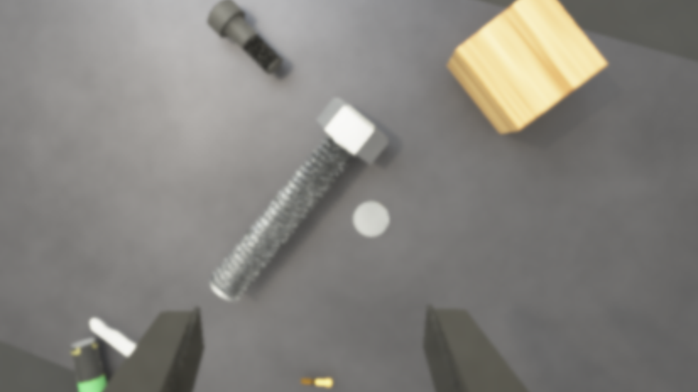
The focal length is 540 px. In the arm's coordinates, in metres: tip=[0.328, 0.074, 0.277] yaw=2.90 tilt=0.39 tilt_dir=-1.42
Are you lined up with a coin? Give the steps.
Coin: pixel (370, 218)
Where the gripper would land: (369, 210)
Offset right in the image ≈ 0.001 m
Offset up in the image ≈ -0.005 m
Image right, in the arm's axes = (cos(yaw), sin(yaw)) = (cos(2.90), sin(2.90)) = (-0.971, 0.239)
Image up, in the arm's axes = (-sin(yaw), cos(yaw)) = (-0.239, -0.971)
Move = offset right * image right + offset up * image up = 0.001 * (-0.971, 0.239) + (-0.005) * (-0.239, -0.971) = (0.000, 0.005) m
New position = tip + move = (0.328, 0.074) + (0.000, 0.005) = (0.328, 0.079) m
Distance to move = sqrt(0.000^2 + 0.005^2) = 0.005 m
Lined up (within 0.02 m)? 0.005 < 0.02, so yes
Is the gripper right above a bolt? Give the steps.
Bolt: pixel (298, 196)
Where the gripper would land: (369, 210)
Offset right in the image ≈ -0.035 m
Offset up in the image ≈ 0.009 m
Image right, in the arm's axes = (cos(yaw), sin(yaw)) = (cos(2.90), sin(2.90)) = (-0.971, 0.239)
Image up, in the arm's axes = (-sin(yaw), cos(yaw)) = (-0.239, -0.971)
Move = offset right * image right + offset up * image up = -0.035 * (-0.971, 0.239) + 0.009 * (-0.239, -0.971) = (0.032, -0.017) m
New position = tip + move = (0.328, 0.074) + (0.032, -0.017) = (0.360, 0.057) m
Distance to move = sqrt(0.032^2 + (-0.017)^2) = 0.036 m
Lined up (within 0.02 m)? 0.036 >= 0.02, so no
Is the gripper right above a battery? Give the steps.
Battery: pixel (88, 370)
Where the gripper would land: (369, 210)
Offset right in the image ≈ -0.159 m
Offset up in the image ≈ -0.093 m
Image right, in the arm's axes = (cos(yaw), sin(yaw)) = (cos(2.90), sin(2.90)) = (-0.971, 0.239)
Image up, in the arm's axes = (-sin(yaw), cos(yaw)) = (-0.239, -0.971)
Move = offset right * image right + offset up * image up = -0.159 * (-0.971, 0.239) + (-0.093) * (-0.239, -0.971) = (0.177, 0.052) m
New position = tip + move = (0.328, 0.074) + (0.177, 0.052) = (0.505, 0.126) m
Distance to move = sqrt(0.177^2 + 0.052^2) = 0.184 m
Lined up (within 0.02 m)? 0.184 >= 0.02, so no
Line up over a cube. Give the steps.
Cube: pixel (524, 61)
Where the gripper would land: (369, 210)
Offset right in the image ≈ 0.068 m
Offset up in the image ≈ 0.069 m
Image right, in the arm's axes = (cos(yaw), sin(yaw)) = (cos(2.90), sin(2.90)) = (-0.971, 0.239)
Image up, in the arm's axes = (-sin(yaw), cos(yaw)) = (-0.239, -0.971)
Move = offset right * image right + offset up * image up = 0.068 * (-0.971, 0.239) + 0.069 * (-0.239, -0.971) = (-0.083, -0.051) m
New position = tip + move = (0.328, 0.074) + (-0.083, -0.051) = (0.245, 0.023) m
Distance to move = sqrt((-0.083)^2 + (-0.051)^2) = 0.097 m
Already lined up (within 0.02 m)? 0.097 >= 0.02, so no
